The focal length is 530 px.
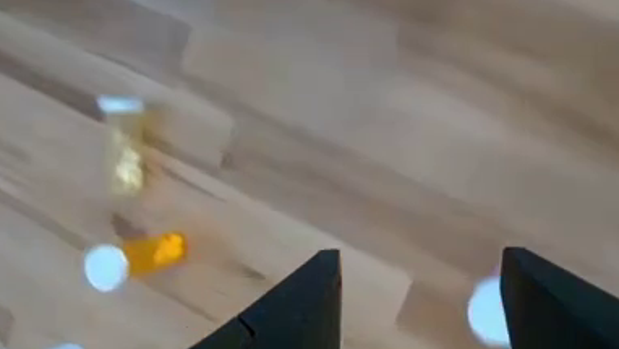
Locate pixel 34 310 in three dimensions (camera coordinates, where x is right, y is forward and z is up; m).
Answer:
(-0.215, 0.444, -0.108)

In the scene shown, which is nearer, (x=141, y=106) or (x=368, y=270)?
(x=368, y=270)

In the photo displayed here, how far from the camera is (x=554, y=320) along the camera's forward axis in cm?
7.7

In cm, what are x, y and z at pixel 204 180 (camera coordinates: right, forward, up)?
(-6.7, 35.5, -0.4)

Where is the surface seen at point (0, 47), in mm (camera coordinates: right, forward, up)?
(-232, 431, 96)

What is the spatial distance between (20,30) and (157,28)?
131 millimetres

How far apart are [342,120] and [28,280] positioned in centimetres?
29.8

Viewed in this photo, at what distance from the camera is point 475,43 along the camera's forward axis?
10.68 inches

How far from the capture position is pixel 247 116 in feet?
1.101

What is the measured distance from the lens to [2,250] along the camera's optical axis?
1.491ft

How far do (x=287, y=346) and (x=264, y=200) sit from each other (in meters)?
0.272

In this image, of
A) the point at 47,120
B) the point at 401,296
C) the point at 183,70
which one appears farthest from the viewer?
the point at 47,120

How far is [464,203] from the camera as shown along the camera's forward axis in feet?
0.931

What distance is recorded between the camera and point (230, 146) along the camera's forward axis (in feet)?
1.125

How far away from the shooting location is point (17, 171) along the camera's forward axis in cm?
43.7

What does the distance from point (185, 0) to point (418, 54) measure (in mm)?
156

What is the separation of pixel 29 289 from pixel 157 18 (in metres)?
0.244

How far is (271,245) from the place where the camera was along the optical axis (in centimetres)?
33.9

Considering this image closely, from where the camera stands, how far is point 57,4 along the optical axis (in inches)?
15.65

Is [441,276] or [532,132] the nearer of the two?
[532,132]

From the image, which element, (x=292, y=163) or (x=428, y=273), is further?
(x=292, y=163)

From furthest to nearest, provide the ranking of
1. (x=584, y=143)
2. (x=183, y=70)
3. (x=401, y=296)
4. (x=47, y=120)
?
1. (x=47, y=120)
2. (x=183, y=70)
3. (x=401, y=296)
4. (x=584, y=143)

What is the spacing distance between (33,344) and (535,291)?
18.19 inches
